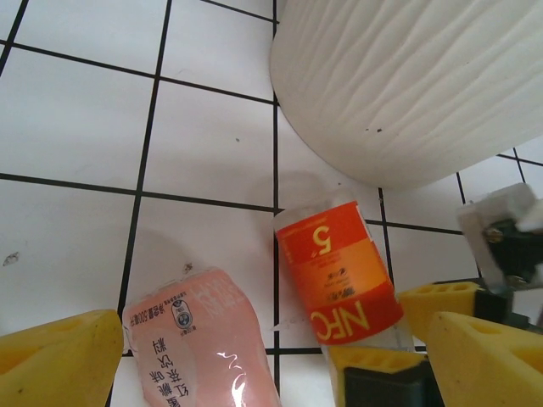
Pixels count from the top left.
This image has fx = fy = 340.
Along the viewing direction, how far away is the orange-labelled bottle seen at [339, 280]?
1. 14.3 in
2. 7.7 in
2
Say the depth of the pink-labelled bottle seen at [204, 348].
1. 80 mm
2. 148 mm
2
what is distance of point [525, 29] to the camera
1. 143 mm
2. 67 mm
1
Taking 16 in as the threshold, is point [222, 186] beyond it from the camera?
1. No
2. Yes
1
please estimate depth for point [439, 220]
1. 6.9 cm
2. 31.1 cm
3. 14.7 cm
2
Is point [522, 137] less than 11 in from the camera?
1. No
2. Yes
2
